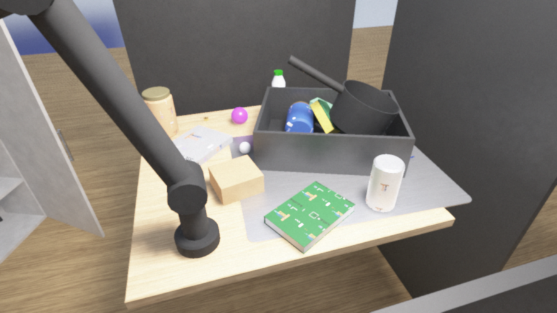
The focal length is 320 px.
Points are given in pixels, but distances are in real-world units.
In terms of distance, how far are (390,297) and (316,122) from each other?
2.856 ft

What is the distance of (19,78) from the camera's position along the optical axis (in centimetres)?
118.0

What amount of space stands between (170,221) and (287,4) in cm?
83.5

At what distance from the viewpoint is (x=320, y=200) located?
732mm

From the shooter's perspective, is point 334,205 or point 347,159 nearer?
point 334,205

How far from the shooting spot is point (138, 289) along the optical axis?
577 millimetres

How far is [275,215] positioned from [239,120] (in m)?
0.45

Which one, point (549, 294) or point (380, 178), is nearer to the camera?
point (549, 294)

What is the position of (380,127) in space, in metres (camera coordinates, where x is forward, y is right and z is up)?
(0.830, 0.268, 0.078)

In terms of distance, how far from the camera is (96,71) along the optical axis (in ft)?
1.33

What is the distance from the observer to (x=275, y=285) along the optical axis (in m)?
1.43

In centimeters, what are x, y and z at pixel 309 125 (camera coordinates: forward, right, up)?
(93.1, 9.3, 9.3)

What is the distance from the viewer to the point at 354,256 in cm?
155.8

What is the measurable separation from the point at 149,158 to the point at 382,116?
571 mm

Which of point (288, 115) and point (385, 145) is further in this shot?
point (288, 115)

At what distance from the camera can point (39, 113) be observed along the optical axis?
1256mm

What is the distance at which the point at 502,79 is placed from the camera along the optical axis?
809 mm
